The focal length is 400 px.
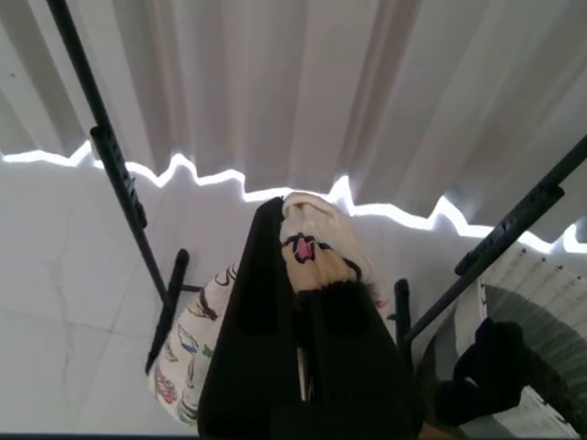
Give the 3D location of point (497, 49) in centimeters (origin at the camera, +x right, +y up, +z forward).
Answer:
(40.8, 34.4, 84.0)

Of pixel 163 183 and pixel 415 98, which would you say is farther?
pixel 163 183

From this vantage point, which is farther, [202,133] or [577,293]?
[202,133]

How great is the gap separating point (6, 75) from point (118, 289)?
2.306 ft

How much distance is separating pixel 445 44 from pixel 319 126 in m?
0.338

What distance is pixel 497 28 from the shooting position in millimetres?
808

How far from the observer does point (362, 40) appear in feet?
2.792

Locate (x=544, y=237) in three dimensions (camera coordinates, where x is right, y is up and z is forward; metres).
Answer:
(0.766, -0.055, 1.289)

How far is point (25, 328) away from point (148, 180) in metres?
0.606

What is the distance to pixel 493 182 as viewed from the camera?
114.1cm

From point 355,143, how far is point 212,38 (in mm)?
459

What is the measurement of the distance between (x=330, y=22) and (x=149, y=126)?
59.9 centimetres

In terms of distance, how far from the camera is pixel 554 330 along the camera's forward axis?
101.7cm

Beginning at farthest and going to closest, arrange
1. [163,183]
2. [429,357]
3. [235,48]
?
[163,183] → [429,357] → [235,48]

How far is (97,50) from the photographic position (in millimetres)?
926

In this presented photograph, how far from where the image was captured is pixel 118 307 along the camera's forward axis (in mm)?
1165

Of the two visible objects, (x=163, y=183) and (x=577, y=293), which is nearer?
(x=577, y=293)

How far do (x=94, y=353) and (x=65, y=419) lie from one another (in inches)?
6.97

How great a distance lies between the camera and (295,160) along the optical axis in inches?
46.25

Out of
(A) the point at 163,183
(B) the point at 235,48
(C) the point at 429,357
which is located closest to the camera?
(B) the point at 235,48

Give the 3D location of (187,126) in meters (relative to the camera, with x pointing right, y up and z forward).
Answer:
(-0.326, 0.290, 1.203)

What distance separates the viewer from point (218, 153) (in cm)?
122.4

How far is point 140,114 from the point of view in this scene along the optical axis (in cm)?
108.4
